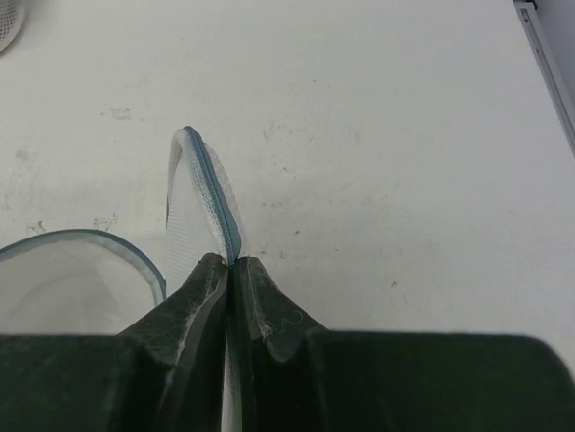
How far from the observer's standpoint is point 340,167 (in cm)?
47.2

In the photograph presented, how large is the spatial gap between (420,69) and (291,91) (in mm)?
161

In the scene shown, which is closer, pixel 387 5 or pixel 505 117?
pixel 505 117

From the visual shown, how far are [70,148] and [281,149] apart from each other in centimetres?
24.0

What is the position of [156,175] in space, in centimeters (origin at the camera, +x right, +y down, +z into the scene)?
(-14.4, -4.4, 45.1)

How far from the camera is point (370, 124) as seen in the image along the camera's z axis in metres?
0.498

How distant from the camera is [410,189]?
0.468m

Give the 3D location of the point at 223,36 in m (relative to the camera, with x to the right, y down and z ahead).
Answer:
(-0.083, -0.231, 0.536)

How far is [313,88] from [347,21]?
119 mm

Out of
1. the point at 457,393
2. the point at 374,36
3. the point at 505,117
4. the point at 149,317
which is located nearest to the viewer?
the point at 457,393

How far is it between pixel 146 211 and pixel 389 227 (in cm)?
25.1

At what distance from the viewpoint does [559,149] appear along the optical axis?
1.645ft

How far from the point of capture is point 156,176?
17.73 inches

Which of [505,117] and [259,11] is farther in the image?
[259,11]

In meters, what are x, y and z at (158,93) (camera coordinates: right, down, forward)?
(-0.155, -0.148, 0.494)

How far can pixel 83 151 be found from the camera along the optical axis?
1.494ft

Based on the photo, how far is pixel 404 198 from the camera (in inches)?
18.19

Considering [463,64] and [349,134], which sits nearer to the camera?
[349,134]

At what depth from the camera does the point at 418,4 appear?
58.0cm

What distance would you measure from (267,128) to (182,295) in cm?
40.5

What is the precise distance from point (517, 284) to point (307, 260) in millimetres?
203

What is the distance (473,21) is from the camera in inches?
22.56

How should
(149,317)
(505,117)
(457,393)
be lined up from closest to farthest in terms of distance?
(457,393)
(149,317)
(505,117)
